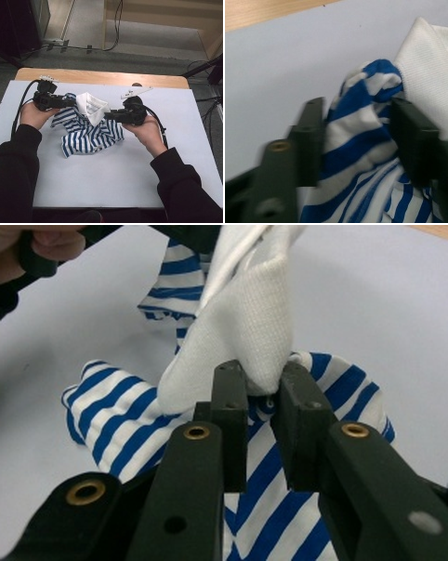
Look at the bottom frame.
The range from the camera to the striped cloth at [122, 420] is 19 cm.
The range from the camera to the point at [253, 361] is 10 cm.
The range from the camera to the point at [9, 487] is 25 cm.
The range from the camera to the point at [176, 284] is 22 cm.
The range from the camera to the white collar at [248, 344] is 10 cm.
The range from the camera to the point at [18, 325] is 37 cm.
